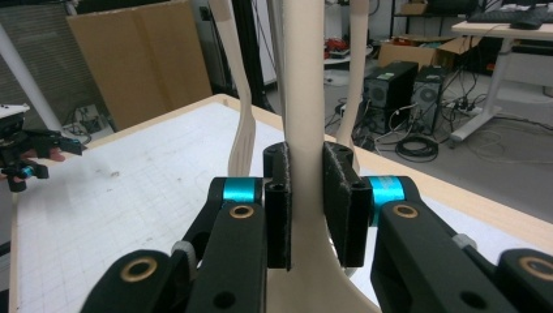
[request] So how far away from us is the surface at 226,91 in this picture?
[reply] 2511 mm
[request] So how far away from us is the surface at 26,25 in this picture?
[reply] 1944 mm
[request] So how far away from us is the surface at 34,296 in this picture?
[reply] 361 mm
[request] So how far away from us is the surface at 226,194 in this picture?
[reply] 83 mm
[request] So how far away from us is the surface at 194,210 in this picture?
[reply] 459 mm
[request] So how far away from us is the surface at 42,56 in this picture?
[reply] 2052 mm
